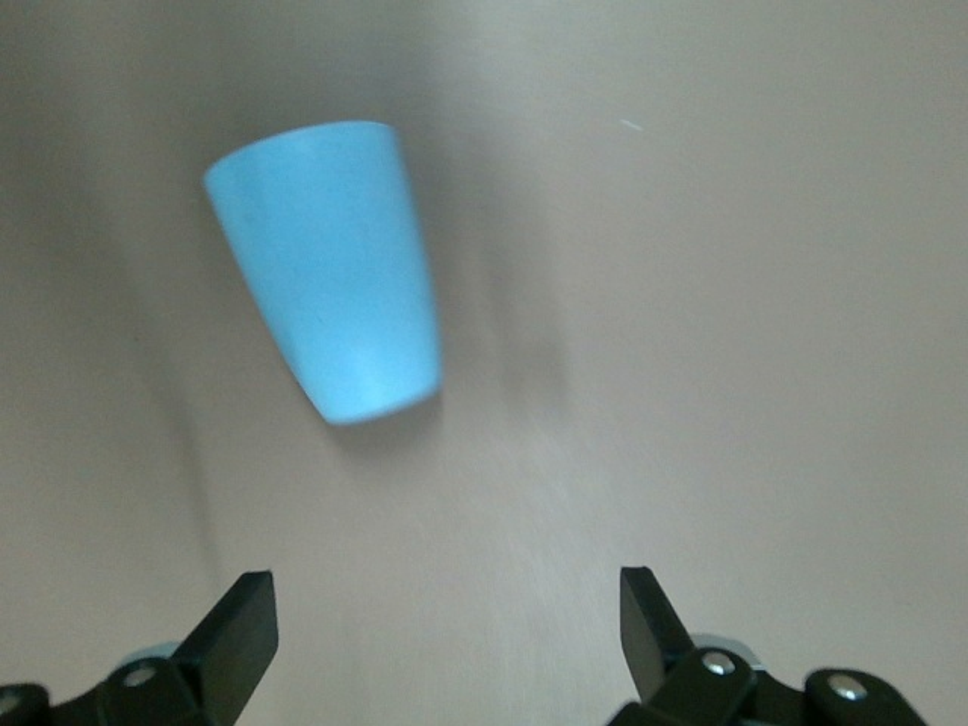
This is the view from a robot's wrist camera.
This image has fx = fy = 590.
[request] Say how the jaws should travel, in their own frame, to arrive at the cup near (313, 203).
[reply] Left by 0.046 m / up by 0.109 m / forward by 0.043 m
